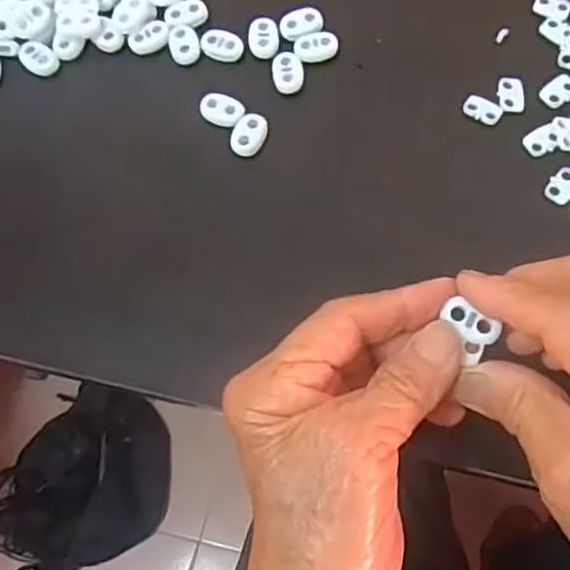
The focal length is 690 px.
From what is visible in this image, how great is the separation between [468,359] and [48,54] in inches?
10.68

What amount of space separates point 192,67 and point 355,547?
26.2 cm

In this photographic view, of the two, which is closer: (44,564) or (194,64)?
(194,64)

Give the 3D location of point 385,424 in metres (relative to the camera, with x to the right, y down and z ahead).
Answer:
(0.032, 0.045, 0.216)

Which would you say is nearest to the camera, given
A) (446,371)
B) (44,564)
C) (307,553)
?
(307,553)

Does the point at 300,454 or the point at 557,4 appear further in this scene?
the point at 557,4

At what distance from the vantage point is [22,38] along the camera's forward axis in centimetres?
37.4

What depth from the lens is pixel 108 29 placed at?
0.374 m

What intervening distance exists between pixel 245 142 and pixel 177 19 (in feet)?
0.274

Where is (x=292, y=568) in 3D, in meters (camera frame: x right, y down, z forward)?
(0.003, 0.087, 0.206)

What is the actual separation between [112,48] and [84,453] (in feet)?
2.547

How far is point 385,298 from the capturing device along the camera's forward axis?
0.240m

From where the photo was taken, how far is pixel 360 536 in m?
0.207

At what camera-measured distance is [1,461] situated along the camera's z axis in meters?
1.120

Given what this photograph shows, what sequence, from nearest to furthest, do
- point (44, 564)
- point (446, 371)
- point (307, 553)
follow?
point (307, 553), point (446, 371), point (44, 564)

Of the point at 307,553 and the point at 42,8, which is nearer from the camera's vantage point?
the point at 307,553

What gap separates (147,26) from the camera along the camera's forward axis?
372 millimetres

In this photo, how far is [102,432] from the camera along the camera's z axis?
1.025 m

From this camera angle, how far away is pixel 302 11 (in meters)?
0.362

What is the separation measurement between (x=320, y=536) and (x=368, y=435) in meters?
0.034

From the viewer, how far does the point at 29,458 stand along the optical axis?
1.032 metres

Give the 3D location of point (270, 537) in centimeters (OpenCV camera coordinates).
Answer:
(-0.4, 7.9, 21.3)

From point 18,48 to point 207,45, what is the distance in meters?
0.098
